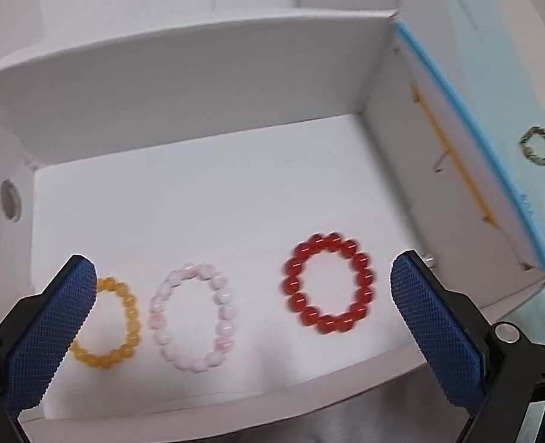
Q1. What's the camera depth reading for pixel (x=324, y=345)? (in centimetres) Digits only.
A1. 25.8

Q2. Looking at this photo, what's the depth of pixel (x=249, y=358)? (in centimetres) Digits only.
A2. 24.9

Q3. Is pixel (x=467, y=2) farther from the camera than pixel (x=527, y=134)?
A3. yes

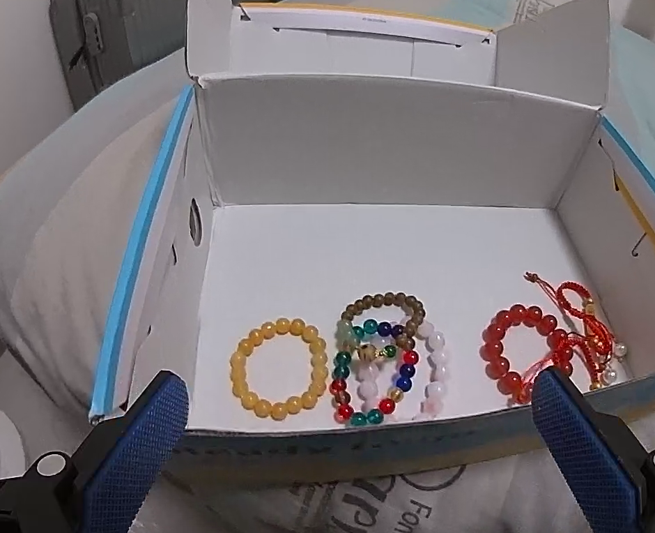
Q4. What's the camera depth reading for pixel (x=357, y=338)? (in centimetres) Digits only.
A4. 27.1

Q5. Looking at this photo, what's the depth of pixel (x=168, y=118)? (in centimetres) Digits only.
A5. 41.2

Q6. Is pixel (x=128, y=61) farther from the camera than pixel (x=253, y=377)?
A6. yes

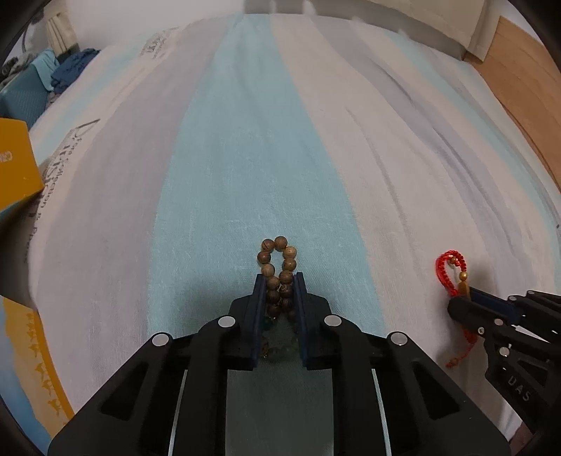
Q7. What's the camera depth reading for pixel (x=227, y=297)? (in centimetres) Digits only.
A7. 11.8

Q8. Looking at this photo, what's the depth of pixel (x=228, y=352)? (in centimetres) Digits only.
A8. 6.5

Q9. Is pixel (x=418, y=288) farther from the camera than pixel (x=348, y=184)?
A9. no

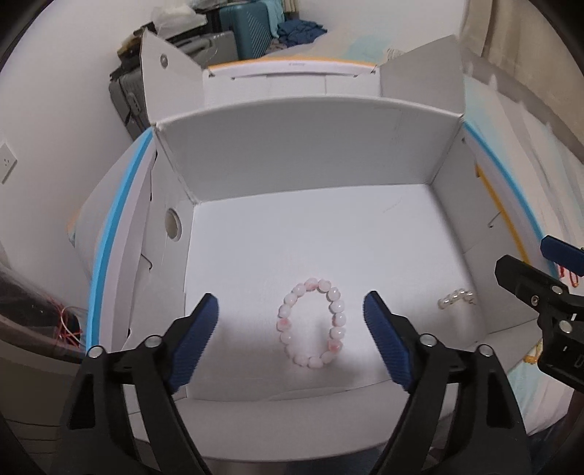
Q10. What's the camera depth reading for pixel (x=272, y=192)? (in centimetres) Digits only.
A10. 26.3

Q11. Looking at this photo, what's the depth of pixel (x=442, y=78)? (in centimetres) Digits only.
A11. 18.3

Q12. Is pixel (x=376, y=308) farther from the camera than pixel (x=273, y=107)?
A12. no

